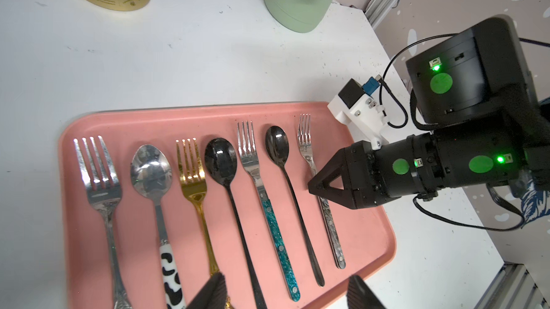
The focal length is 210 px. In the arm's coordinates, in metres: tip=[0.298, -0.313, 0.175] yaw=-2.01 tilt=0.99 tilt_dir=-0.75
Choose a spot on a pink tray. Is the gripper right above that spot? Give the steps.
Pink tray: pixel (129, 129)
Spot straight below the gripper: (225, 277)
Gap right in the image ~ -0.128 m
Gap up in the image ~ 0.144 m
Image right, in the arm's axes = (cos(yaw), sin(yaw)) = (cos(-2.01), sin(-2.01)) = (-0.425, -0.905)
Image up, in the arm's axes = (-sin(yaw), cos(yaw)) = (0.905, -0.425)
Move = gap right * image right + gap up * image up = -0.128 * (-0.425, -0.905) + 0.144 * (0.905, -0.425) = (0.185, 0.055) m
Target = tip + move = (0.298, -0.313) + (0.185, 0.055) = (0.483, -0.258) m
Length of the move = sqrt(0.185**2 + 0.055**2) = 0.193 m
Lined up (within 0.02 m)? 0.193 >= 0.02, so no
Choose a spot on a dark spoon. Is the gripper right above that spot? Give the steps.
Dark spoon: pixel (220, 162)
Spot straight below the gripper: (225, 277)
Gap right in the image ~ -0.024 m
Gap up in the image ~ 0.117 m
Image right, in the arm's axes = (cos(yaw), sin(yaw)) = (cos(-2.01), sin(-2.01)) = (-0.425, -0.905)
Image up, in the arm's axes = (-sin(yaw), cos(yaw)) = (0.905, -0.425)
Move = gap right * image right + gap up * image up = -0.024 * (-0.425, -0.905) + 0.117 * (0.905, -0.425) = (0.116, -0.028) m
Target = tip + move = (0.298, -0.313) + (0.116, -0.028) = (0.414, -0.341) m
Length of the move = sqrt(0.116**2 + (-0.028)**2) = 0.119 m
Lined up (within 0.02 m)? 0.119 >= 0.02, so no
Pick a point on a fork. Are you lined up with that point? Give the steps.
Fork: pixel (104, 192)
Spot straight below the gripper: (225, 277)
Gap right in the image ~ -0.128 m
Gap up in the image ~ 0.072 m
Image right, in the arm's axes = (cos(yaw), sin(yaw)) = (cos(-2.01), sin(-2.01)) = (-0.425, -0.905)
Image up, in the arm's axes = (-sin(yaw), cos(yaw)) = (0.905, -0.425)
Move = gap right * image right + gap up * image up = -0.128 * (-0.425, -0.905) + 0.072 * (0.905, -0.425) = (0.120, 0.085) m
Target = tip + move = (0.298, -0.313) + (0.120, 0.085) = (0.418, -0.228) m
Length of the move = sqrt(0.120**2 + 0.085**2) = 0.147 m
Lined up (within 0.02 m)? 0.147 >= 0.02, so no
